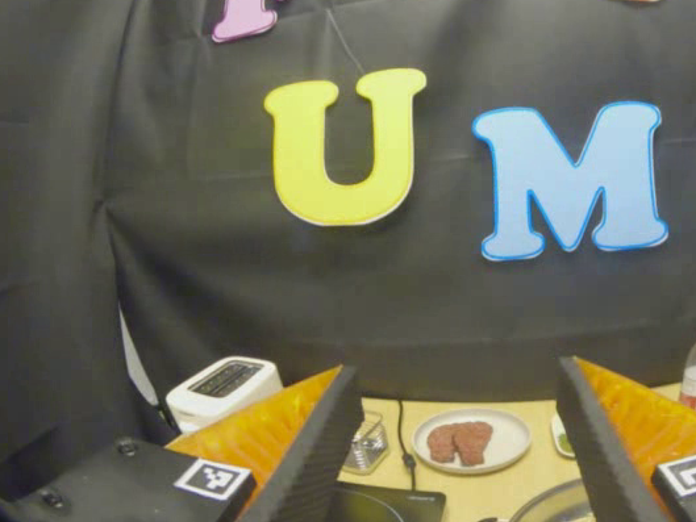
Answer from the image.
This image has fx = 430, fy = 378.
> Quick one: depth of pixel 544,12? In mm, please.
660 mm
> Quick one: depth of pixel 650,129? In mm, please.
636 mm
> Quick one: depth of pixel 236,50? In mm, please.
905 mm
> Quick one: depth of pixel 658,154? In mm, please.
643 mm
